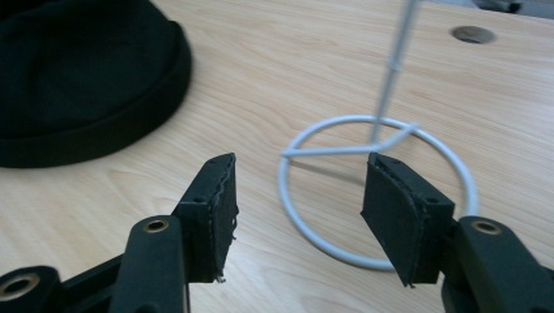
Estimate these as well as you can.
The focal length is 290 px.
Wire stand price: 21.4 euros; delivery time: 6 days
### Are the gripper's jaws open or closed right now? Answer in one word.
Open

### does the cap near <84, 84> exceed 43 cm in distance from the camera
No

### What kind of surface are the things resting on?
A light wood-grain tabletop

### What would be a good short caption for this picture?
Robot gripper near a wire stand and dark hat

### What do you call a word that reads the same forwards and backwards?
A palindrome

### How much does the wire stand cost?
The wire stand costs 21.4 euros.

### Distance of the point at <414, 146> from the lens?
22.9 cm

